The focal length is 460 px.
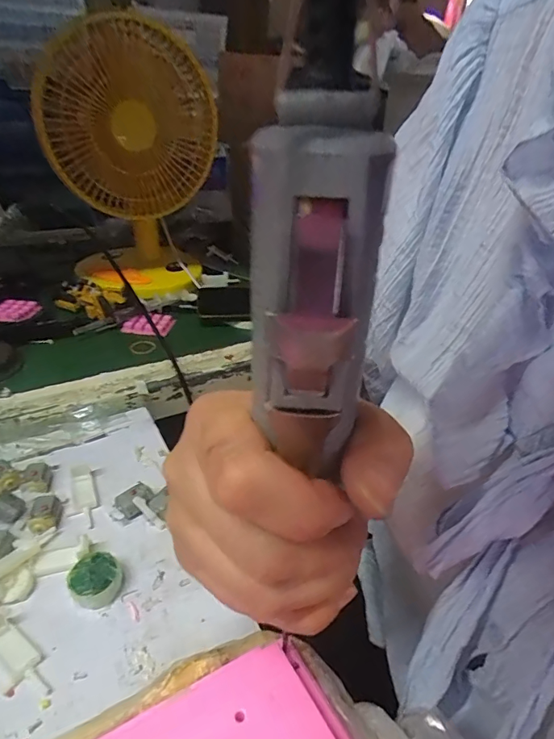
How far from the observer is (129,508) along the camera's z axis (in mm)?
343

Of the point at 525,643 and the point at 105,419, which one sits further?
the point at 105,419

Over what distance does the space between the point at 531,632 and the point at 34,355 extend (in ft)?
1.796

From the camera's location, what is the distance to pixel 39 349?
1.803 ft

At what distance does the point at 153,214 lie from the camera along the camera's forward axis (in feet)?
2.142

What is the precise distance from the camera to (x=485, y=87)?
0.222 meters

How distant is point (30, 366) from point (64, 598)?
326 millimetres

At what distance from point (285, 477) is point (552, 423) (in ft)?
0.388

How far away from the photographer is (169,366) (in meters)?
0.507

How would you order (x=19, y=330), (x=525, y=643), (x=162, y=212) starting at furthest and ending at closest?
1. (x=162, y=212)
2. (x=19, y=330)
3. (x=525, y=643)

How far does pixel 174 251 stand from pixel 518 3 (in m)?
0.658

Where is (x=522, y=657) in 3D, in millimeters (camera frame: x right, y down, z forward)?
(106, 124, 192)

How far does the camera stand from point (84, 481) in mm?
371

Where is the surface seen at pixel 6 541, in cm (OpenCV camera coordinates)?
(-19.3, 12.3, 31.3)

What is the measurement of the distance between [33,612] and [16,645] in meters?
0.022

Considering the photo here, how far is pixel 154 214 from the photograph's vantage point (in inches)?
25.66

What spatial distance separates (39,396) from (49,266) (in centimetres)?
39.1

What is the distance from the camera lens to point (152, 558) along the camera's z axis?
0.319m

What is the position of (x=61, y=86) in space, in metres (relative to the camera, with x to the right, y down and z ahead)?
(-0.237, -0.309, 0.513)

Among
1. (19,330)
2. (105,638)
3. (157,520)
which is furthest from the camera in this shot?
(19,330)

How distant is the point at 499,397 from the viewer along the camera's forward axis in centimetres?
19.7

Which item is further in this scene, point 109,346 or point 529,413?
point 109,346

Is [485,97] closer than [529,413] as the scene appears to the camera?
No
